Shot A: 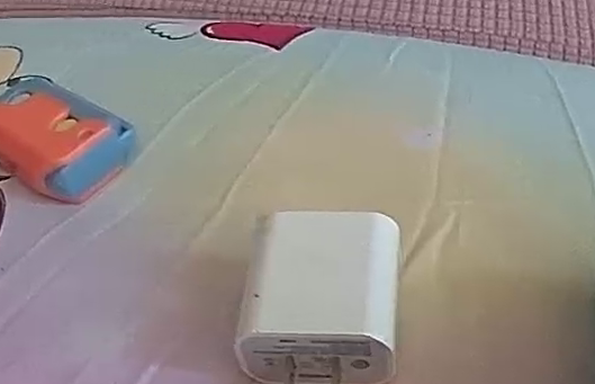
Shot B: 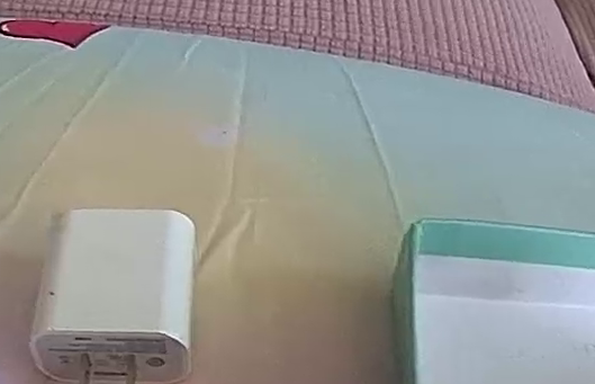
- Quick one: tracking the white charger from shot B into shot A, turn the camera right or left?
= right
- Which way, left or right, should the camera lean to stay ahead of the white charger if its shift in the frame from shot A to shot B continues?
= left
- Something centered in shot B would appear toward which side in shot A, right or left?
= right
